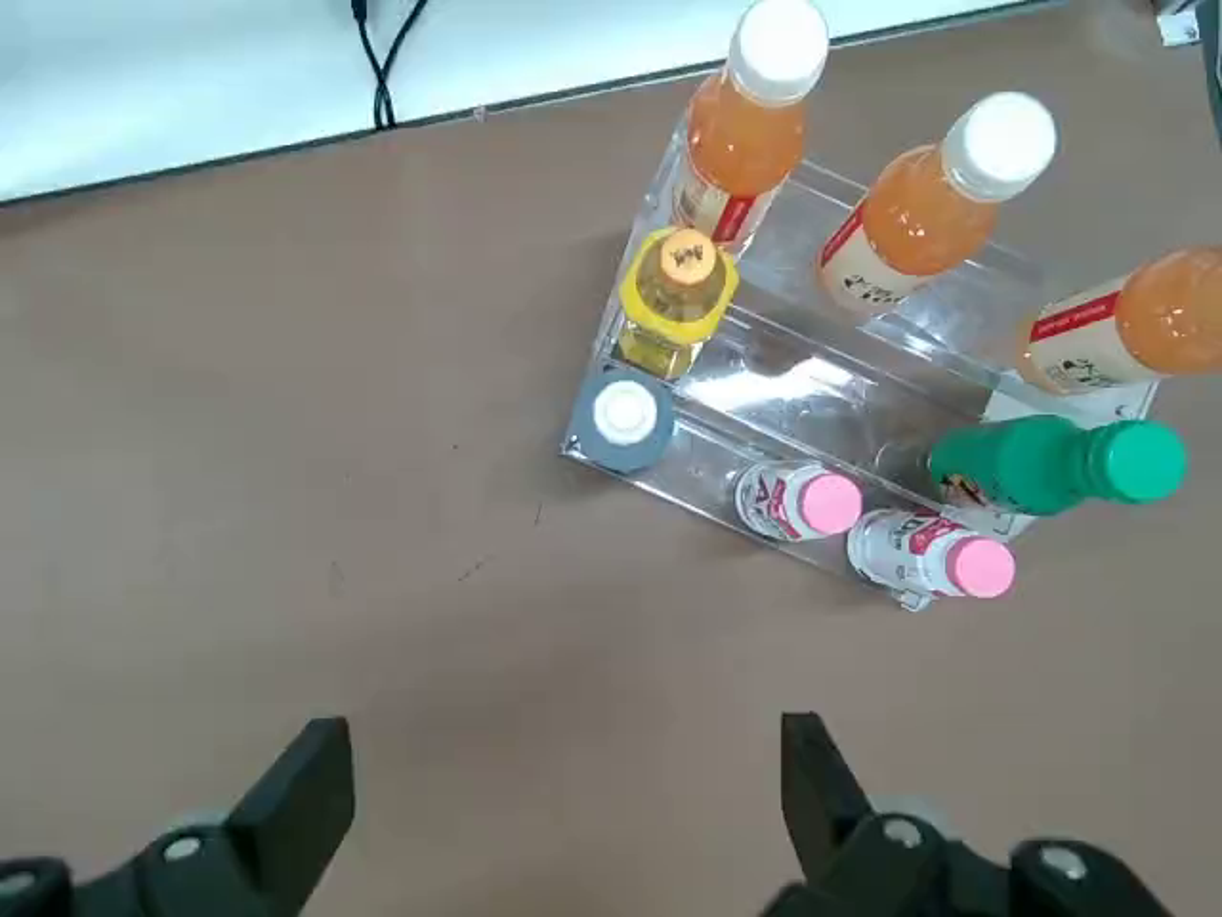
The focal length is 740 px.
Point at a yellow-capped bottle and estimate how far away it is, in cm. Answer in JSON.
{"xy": [680, 281], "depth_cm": 37.5}
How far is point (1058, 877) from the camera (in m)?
0.09
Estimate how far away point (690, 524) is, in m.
0.68
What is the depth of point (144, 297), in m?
0.69
